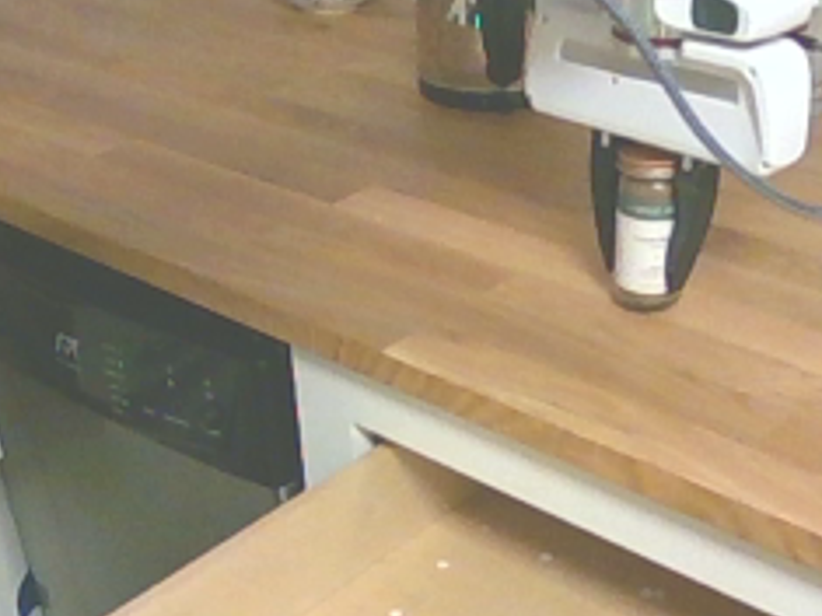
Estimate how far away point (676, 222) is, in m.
0.866
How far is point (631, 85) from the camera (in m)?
0.844
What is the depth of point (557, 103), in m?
0.892
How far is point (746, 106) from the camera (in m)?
0.789
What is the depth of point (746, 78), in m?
0.780
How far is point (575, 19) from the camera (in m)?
0.856
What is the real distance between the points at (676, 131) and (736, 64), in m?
0.064
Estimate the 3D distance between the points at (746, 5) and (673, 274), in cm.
18.8
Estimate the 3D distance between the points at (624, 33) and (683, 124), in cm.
6.5
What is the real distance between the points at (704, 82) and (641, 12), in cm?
5.7
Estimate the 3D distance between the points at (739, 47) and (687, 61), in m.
0.046
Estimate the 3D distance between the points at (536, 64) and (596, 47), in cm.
5.2
